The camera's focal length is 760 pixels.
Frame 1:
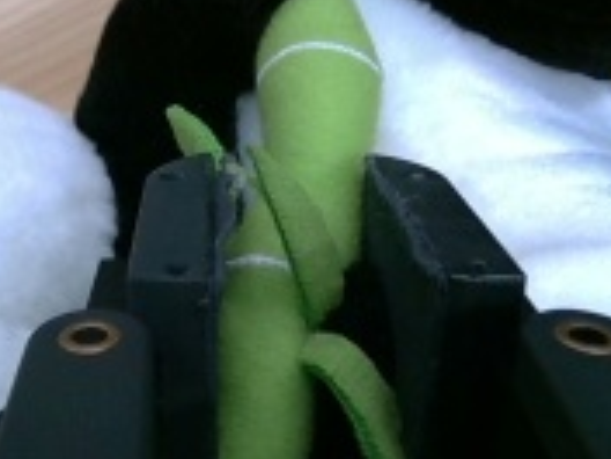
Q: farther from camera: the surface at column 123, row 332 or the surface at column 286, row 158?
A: The surface at column 286, row 158.
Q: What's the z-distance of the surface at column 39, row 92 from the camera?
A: Around 9.0in.
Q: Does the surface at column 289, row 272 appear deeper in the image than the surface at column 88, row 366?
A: Yes
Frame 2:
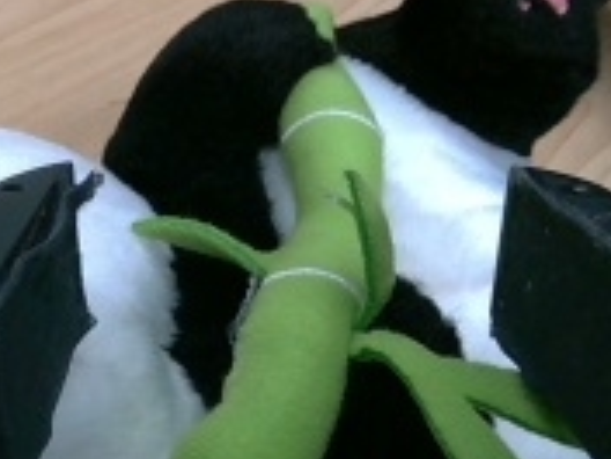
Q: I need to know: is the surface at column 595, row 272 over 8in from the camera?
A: No
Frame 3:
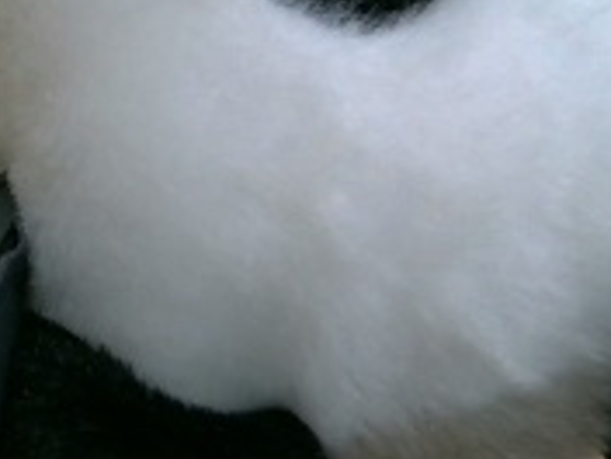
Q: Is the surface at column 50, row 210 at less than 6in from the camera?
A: Yes
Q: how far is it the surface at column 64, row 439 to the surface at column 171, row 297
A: Best guess: 0.8in.
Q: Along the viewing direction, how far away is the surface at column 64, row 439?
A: Estimated at 2.9in.
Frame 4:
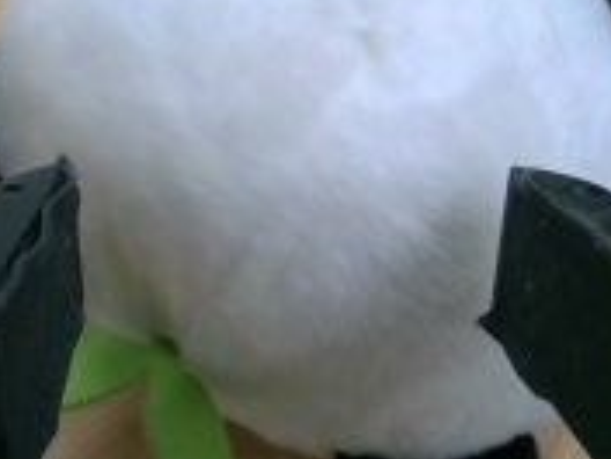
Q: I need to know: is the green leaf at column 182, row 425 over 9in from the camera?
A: No
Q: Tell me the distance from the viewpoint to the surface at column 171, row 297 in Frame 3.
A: Its depth is about 3.4in.
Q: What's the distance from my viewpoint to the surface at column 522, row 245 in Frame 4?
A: Close to 3.8in.
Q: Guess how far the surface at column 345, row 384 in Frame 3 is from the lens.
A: About 3.3in.
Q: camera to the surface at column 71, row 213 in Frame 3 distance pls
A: About 3.3in from the camera.
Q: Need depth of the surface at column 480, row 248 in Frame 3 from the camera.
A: It's about 3.2in away.
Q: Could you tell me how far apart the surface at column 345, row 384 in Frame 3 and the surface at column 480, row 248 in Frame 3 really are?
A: About 0.8in.
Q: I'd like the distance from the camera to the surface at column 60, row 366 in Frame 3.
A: 3.1in.
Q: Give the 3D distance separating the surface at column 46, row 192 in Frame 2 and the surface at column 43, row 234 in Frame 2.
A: It comes to 0.3in.
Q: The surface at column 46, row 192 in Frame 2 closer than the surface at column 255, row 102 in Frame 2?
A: Yes
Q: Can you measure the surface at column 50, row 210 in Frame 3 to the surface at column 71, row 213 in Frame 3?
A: That's roughly 0.2in.
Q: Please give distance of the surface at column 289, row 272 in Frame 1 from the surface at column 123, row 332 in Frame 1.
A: Just about 1.3in.
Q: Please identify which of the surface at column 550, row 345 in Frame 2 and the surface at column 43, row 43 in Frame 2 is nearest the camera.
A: I'd say the surface at column 550, row 345 in Frame 2.
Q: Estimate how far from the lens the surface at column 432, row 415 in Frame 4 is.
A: Looks like 5.3in.
